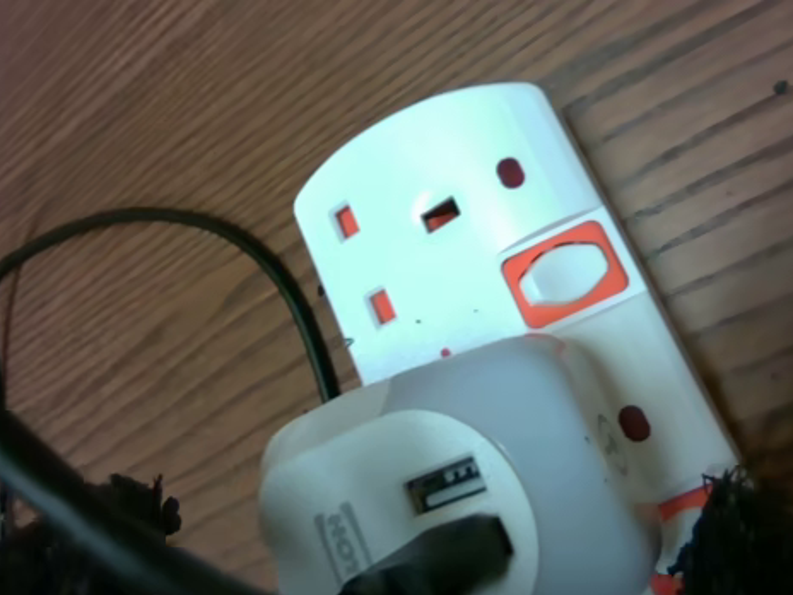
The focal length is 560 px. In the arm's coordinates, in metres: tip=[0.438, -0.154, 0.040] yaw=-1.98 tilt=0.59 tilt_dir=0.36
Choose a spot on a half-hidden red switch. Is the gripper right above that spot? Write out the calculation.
Half-hidden red switch: pixel (674, 503)
Going straight down, the gripper lands at: (433, 509)
Error right in the picture ~ 0.038 m
Error up in the picture ~ -0.001 m
Picture right, in the arm's axes = (cos(yaw), sin(yaw)) = (cos(-1.98), sin(-1.98)) = (-0.398, -0.917)
Picture up, in the arm's axes = (-sin(yaw), cos(yaw)) = (0.917, -0.398)
Move = error right * picture right + error up * picture up = 0.038 * (-0.398, -0.917) + (-0.001) * (0.917, -0.398) = (-0.016, -0.034) m
New position = tip + move = (0.438, -0.154) + (-0.016, -0.034) = (0.422, -0.188) m
Distance to move = sqrt((-0.016)**2 + (-0.034)**2) = 0.038 m
Lined up (within 0.02 m)? 0.038 >= 0.02, so no
